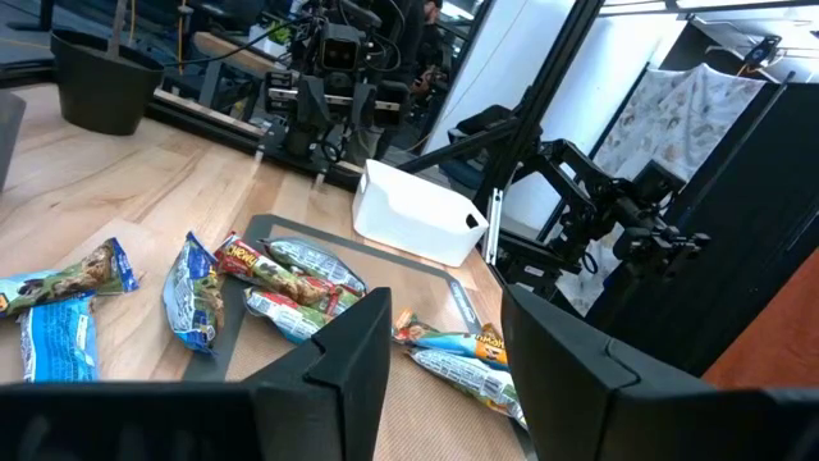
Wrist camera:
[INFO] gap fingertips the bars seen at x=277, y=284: 28.6 centimetres.
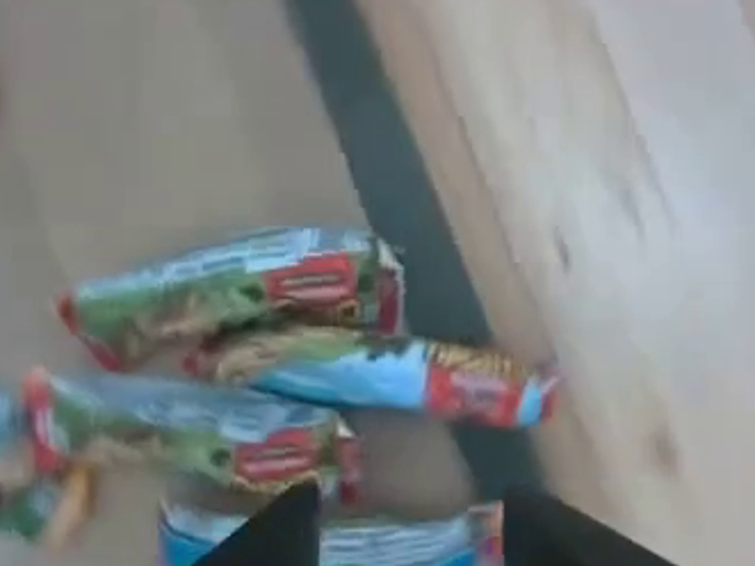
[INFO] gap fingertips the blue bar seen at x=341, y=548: 14.8 centimetres.
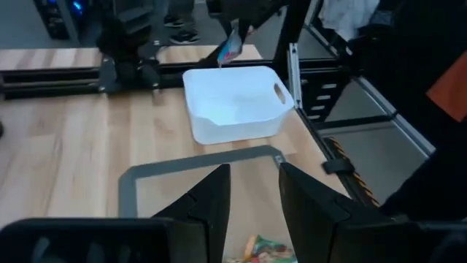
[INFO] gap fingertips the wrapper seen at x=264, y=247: 25.8 centimetres.
